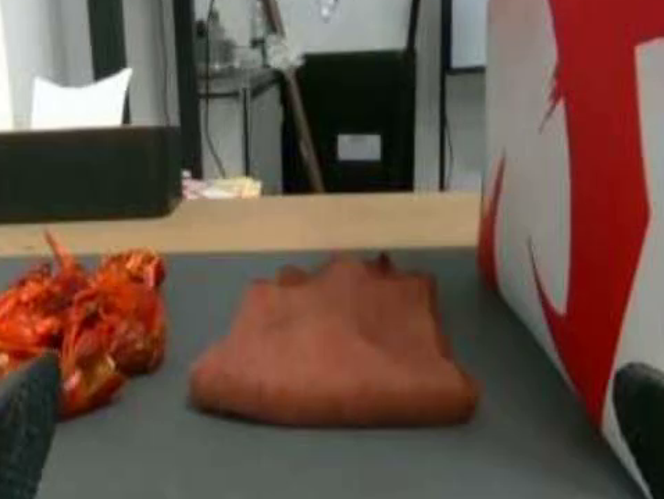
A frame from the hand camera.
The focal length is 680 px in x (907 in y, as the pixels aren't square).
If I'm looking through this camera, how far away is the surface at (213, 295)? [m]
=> 0.510 m.
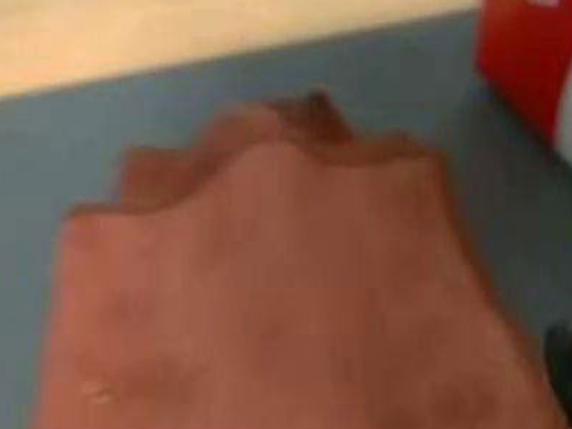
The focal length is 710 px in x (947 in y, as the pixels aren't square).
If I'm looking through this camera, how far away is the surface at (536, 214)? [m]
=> 0.253 m.
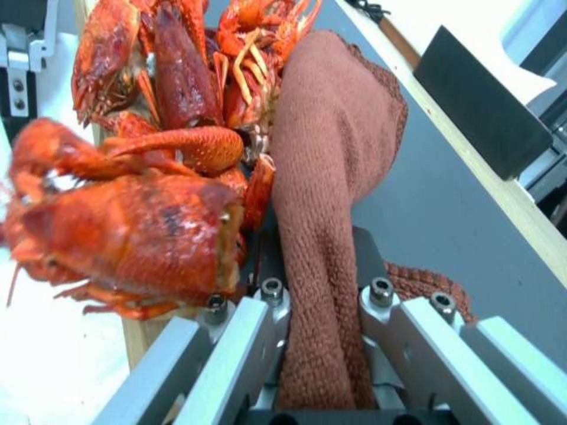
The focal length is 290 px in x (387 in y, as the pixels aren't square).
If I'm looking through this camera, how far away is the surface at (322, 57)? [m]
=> 0.138 m.
